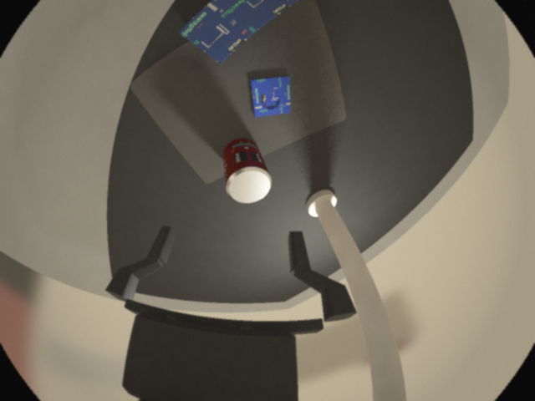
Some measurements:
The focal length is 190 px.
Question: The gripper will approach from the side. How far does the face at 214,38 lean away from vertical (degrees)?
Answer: around 90 degrees

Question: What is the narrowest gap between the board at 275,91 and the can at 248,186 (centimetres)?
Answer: around 5 centimetres

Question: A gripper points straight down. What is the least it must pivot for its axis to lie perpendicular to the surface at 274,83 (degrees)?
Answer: around 0 degrees

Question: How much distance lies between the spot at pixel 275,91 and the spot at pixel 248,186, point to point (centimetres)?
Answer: around 17 centimetres

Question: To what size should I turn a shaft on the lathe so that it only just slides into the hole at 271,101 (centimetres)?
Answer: around 3 centimetres

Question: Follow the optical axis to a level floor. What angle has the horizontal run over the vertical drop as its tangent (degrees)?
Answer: around 47 degrees

